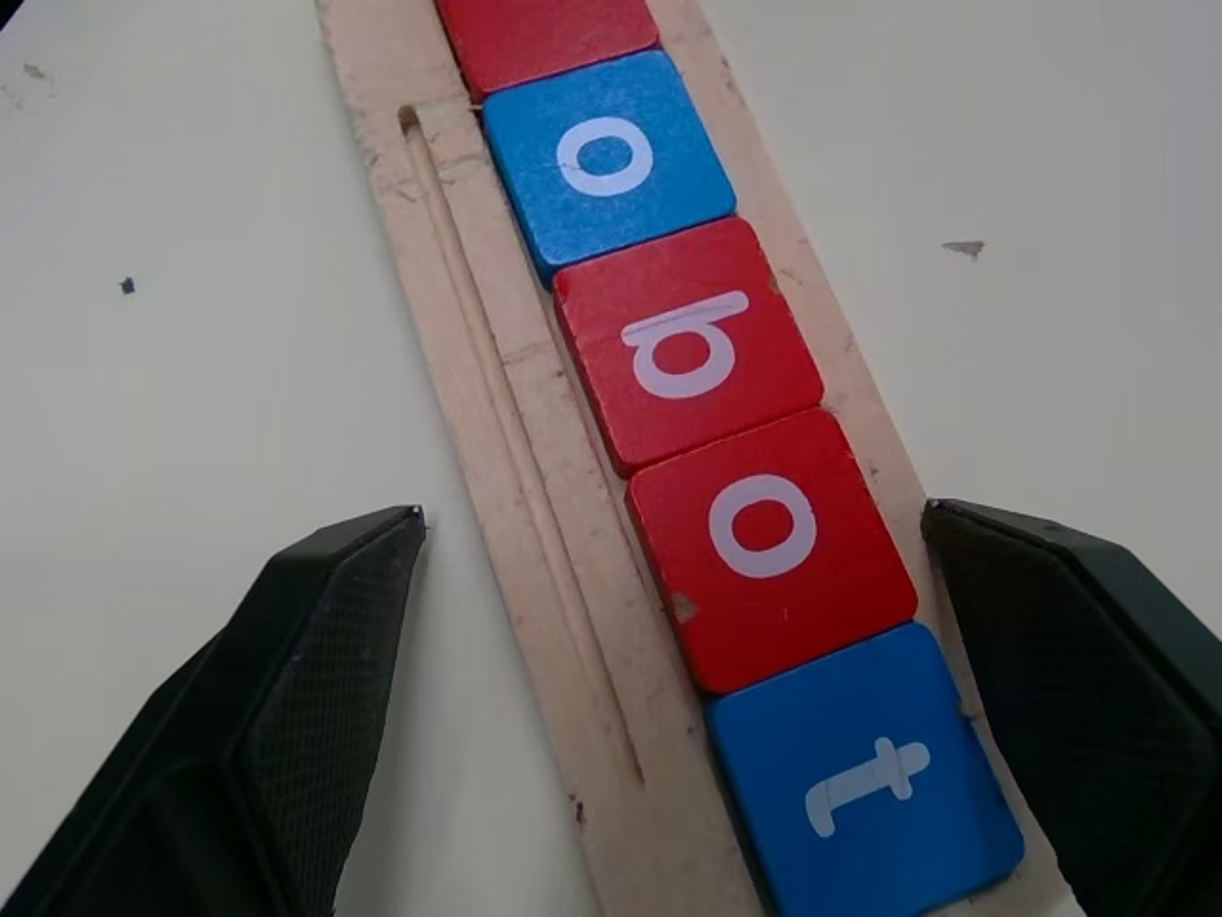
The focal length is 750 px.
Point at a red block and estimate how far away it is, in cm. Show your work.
Pixel: (545, 37)
Opposite edges: (453, 50), (642, 50)
Span in the image = 642 - 453 = 189 px
Physical span ≈ 2.8 cm
Depth = focal length * physical span / span in the image = 750 * 2.8 / 189 = 11.1 cm
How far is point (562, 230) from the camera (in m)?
0.10
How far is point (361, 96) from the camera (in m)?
0.11
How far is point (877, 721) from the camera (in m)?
0.09
